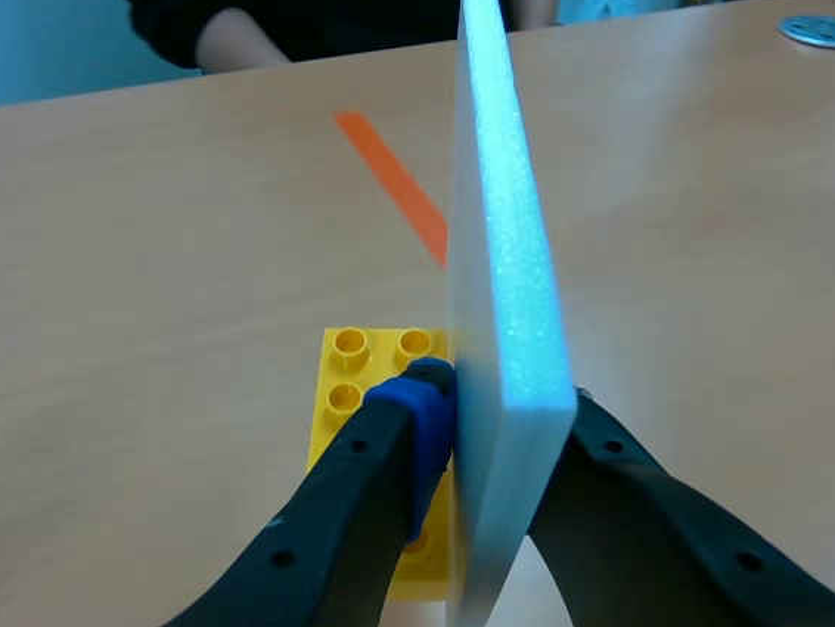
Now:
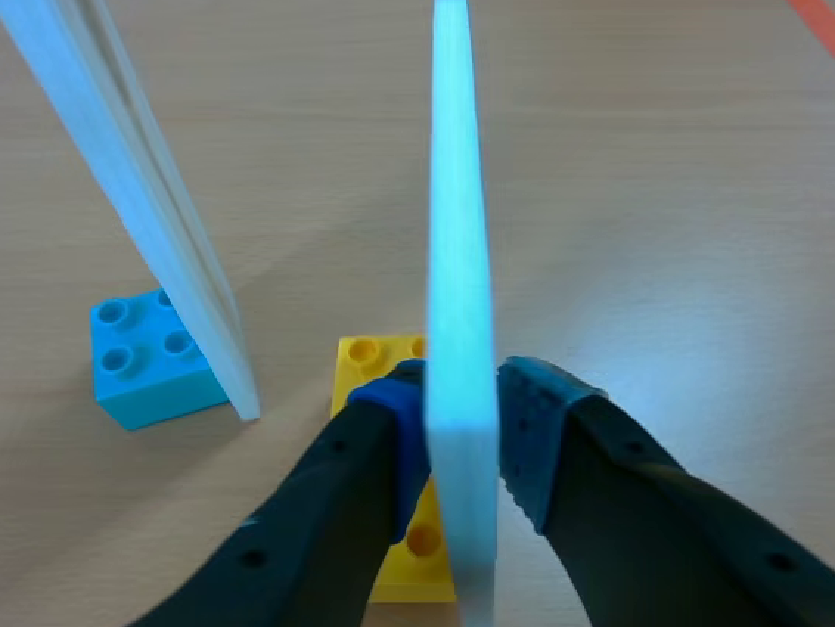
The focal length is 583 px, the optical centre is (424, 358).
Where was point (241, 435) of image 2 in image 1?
out of view
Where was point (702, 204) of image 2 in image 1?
[285, 410]
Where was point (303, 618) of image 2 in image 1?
on the gripper
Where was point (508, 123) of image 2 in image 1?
[105, 368]
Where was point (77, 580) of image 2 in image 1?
out of view
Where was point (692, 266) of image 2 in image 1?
[269, 482]
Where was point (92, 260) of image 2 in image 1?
out of view
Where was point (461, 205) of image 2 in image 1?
moved
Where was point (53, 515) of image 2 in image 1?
out of view
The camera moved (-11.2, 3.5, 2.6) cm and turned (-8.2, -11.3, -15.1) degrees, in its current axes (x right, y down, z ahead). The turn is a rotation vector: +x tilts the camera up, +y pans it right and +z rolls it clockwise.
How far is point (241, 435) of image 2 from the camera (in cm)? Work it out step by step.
In image 1: out of view, so can't triangulate
Estimated depth ≈ 16.2 cm
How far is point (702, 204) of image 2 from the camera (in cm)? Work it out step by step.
In image 1: (285, 410)
Lens distortion: small
With the camera's turn undone = (285, 410) rotated by (8.2, 11.3, 15.1) degrees = (404, 305)
Disparity in x = 404 − 702 = -298 px
Pixels from centre = 404 − 424 = -20 px
Depth = (focal length × move right − pixels from centre × move ahead) / disparity = (583 × (-11.2) − (-20) × 2.6) / (-298) = (-6529.6 − (-52)) / (-298) = -6477.6 / (-298) = 21.7 cm
